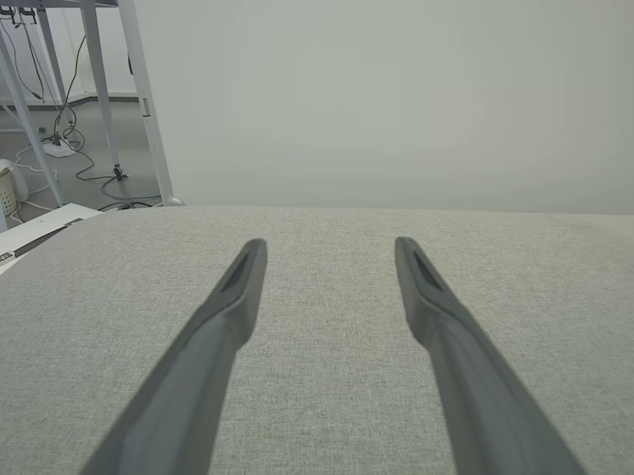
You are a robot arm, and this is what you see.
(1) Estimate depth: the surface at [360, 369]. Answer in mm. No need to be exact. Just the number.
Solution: 218
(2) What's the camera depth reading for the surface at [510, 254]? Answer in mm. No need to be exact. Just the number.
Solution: 332
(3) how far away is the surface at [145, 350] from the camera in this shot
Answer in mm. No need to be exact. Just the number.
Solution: 227
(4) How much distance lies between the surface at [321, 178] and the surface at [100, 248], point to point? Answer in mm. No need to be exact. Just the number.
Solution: 394
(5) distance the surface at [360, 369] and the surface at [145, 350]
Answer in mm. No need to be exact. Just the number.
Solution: 150
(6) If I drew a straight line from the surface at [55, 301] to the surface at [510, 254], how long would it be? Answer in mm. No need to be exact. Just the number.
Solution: 429
